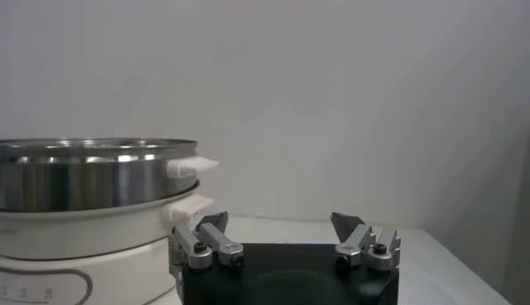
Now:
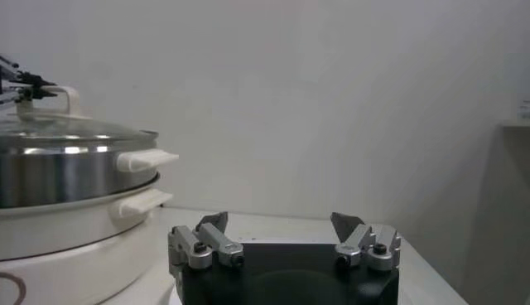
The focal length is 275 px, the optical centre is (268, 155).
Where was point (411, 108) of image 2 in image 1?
[440, 110]
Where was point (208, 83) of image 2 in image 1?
[237, 93]
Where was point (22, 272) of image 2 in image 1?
[89, 269]
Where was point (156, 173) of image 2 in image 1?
[196, 180]
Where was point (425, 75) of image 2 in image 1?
[453, 76]
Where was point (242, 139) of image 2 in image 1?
[270, 146]
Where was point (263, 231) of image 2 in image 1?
[295, 235]
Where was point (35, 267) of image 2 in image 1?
[99, 265]
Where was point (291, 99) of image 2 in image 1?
[318, 105]
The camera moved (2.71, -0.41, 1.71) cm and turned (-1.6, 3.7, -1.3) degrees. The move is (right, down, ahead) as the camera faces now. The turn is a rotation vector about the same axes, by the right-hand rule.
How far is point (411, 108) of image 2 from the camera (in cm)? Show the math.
Same point in image 1: (440, 110)
Lens distortion: small
Corrected for the turn = (440, 110) rotated by (1.6, -3.7, 1.3) degrees = (418, 107)
Shift in x = 418 − 411 = 7 px, too small to triangulate
Depth ≈ 65.0 cm
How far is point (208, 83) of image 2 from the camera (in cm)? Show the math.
Same point in image 1: (237, 93)
Lens distortion: small
Corrected for the turn = (237, 93) rotated by (1.6, -3.7, 1.3) degrees = (220, 83)
Shift in x = 220 − 208 = 12 px
Pixels from centre = 220 − 268 = -48 px
Depth = (focal length × move right − pixels from centre × move ahead) / shift = (275 × 2.71 − (-48) × 1.71) / 12 = (745.25 − (-82.08)) / 12 = 827.33 / 12 = 68.9 cm
